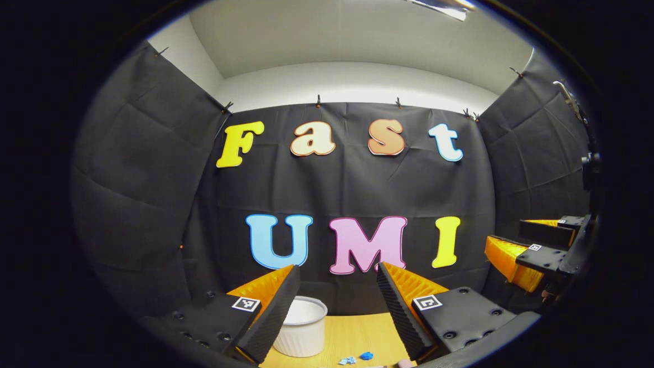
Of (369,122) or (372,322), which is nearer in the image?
(372,322)

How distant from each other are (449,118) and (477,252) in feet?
2.741

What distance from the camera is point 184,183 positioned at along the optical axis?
62.9cm

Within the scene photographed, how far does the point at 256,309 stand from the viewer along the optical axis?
0.063 metres

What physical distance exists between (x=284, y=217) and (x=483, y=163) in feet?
3.461

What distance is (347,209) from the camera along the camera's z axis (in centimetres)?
68.5

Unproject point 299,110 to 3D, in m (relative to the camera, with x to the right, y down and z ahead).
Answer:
(-0.140, -0.421, 0.820)

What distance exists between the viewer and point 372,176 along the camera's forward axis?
28.02 inches

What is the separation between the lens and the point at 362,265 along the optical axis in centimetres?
62.5

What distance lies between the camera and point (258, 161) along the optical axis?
0.763 metres

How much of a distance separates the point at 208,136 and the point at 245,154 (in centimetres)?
28.6

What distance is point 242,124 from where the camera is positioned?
81.7 centimetres

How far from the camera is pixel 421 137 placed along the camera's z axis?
745 mm

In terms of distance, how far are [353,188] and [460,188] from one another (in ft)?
1.713

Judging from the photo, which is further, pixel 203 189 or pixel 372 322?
pixel 203 189

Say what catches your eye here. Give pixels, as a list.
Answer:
- pale broom handle [405, 365]

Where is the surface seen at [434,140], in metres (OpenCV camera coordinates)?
(0.520, -0.249, 0.737)
